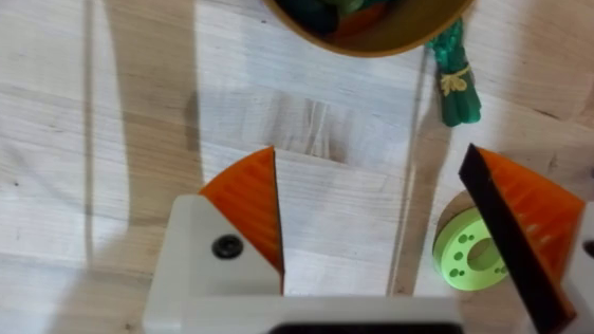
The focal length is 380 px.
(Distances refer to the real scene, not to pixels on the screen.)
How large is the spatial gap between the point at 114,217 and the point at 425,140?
27.3 cm

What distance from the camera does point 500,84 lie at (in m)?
0.34

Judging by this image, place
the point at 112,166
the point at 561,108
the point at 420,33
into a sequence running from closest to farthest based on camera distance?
the point at 420,33 → the point at 112,166 → the point at 561,108

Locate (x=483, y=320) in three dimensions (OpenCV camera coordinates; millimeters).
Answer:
(211, 174, 448)

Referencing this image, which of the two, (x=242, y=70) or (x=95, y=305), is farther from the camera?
(x=95, y=305)

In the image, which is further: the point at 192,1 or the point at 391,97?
the point at 391,97

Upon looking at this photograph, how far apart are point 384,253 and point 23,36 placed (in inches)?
13.59

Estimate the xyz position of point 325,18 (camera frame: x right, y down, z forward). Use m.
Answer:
(0.018, -0.099, 0.256)

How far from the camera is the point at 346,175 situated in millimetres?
342

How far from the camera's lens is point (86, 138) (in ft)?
0.93

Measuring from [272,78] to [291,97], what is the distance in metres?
0.02

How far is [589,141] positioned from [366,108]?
0.23 metres

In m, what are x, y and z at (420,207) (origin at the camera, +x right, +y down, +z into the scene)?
(0.116, 0.038, 0.371)

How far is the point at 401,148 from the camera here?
0.34m

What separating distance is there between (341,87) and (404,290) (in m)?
0.23

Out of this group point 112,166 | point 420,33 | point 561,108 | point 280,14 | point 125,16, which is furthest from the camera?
point 561,108

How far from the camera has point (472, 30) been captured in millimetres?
320

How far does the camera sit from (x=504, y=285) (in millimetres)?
435

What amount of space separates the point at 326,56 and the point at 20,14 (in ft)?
0.70

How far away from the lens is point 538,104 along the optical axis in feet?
1.18

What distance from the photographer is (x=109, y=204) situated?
30.4 centimetres

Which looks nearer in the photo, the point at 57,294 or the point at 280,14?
the point at 280,14

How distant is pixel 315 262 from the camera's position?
0.37m
